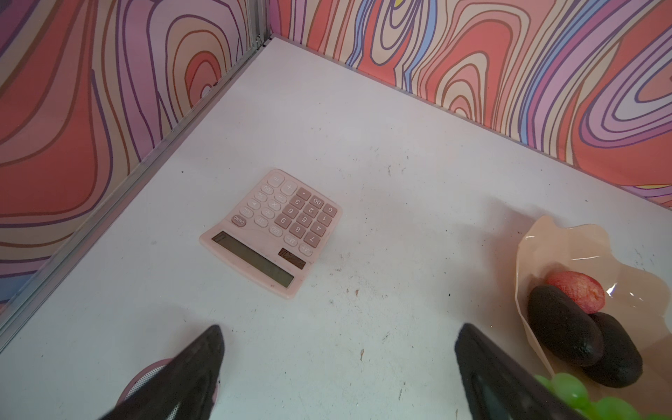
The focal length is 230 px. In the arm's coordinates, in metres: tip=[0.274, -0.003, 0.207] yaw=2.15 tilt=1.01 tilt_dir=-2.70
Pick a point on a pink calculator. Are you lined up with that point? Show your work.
Pink calculator: pixel (269, 238)
Where the gripper would land, going straight down: (295, 350)
Offset right in the image ≈ -0.042 m
Offset up in the image ≈ 0.109 m
Image right, in the arm's axes = (cos(yaw), sin(yaw)) = (cos(2.15), sin(2.15)) = (-0.547, 0.837)
Image up, in the arm's axes = (-sin(yaw), cos(yaw)) = (-0.837, -0.547)
Move = offset right × image right + offset up × image up = -0.042 × (-0.547, 0.837) + 0.109 × (-0.837, -0.547) = (-0.068, -0.095) m
New position = tip + move = (0.274, -0.003) + (-0.068, -0.095) = (0.206, -0.098) m
Distance to move = √((-0.068)² + (-0.095)²) = 0.117 m
Lined up (within 0.02 m)? 0.117 ≥ 0.02, so no
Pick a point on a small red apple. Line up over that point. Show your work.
Small red apple: pixel (579, 286)
Where the gripper would land, going straight down: (295, 350)
Offset right in the image ≈ 0.374 m
Offset up in the image ≈ 0.068 m
Image right, in the arm's axes = (cos(yaw), sin(yaw)) = (cos(2.15), sin(2.15)) = (-0.547, 0.837)
Image up, in the arm's axes = (-sin(yaw), cos(yaw)) = (-0.837, -0.547)
Move = offset right × image right + offset up × image up = 0.374 × (-0.547, 0.837) + 0.068 × (-0.837, -0.547) = (-0.261, 0.276) m
New position = tip + move = (0.274, -0.003) + (-0.261, 0.276) = (0.013, 0.273) m
Distance to move = √((-0.261)² + 0.276²) = 0.380 m
Lined up to begin with (within 0.02 m)? 0.380 ≥ 0.02, so no
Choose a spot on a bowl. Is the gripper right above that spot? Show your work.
Bowl: pixel (554, 248)
Where the gripper would land, going straight down: (295, 350)
Offset right in the image ≈ 0.382 m
Offset up in the image ≈ 0.125 m
Image right, in the arm's axes = (cos(yaw), sin(yaw)) = (cos(2.15), sin(2.15)) = (-0.547, 0.837)
Image up, in the arm's axes = (-sin(yaw), cos(yaw)) = (-0.837, -0.547)
Move = offset right × image right + offset up × image up = 0.382 × (-0.547, 0.837) + 0.125 × (-0.837, -0.547) = (-0.314, 0.251) m
New position = tip + move = (0.274, -0.003) + (-0.314, 0.251) = (-0.040, 0.248) m
Distance to move = √((-0.314)² + 0.251²) = 0.402 m
Lined up (within 0.02 m)? 0.402 ≥ 0.02, so no
